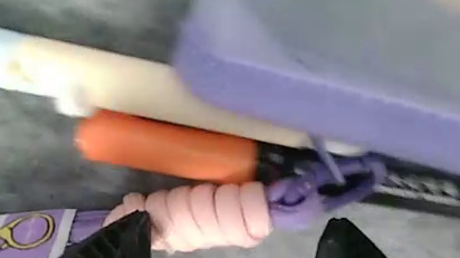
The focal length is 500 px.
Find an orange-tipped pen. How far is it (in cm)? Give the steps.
Pixel: (162, 147)
Opposite edges: (76, 131), (256, 166)
Apparent span = √((256 - 76)² + (166 - 131)²) = 183 px
True span ≈ 4.5 cm
Distance from the camera = focal length · true span / apparent span = 500 · 4.5 / 183 = 12.3 cm
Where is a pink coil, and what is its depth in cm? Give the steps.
Pixel: (200, 215)
Opposite edges: (186, 187), (190, 251)
Apparent span = √((190 - 186)² + (251 - 187)²) = 64 px
True span ≈ 1.7 cm
Distance from the camera = focal length · true span / apparent span = 500 · 1.7 / 64 = 13.3 cm
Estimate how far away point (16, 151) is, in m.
0.124
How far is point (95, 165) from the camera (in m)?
0.129
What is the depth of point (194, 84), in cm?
11.7
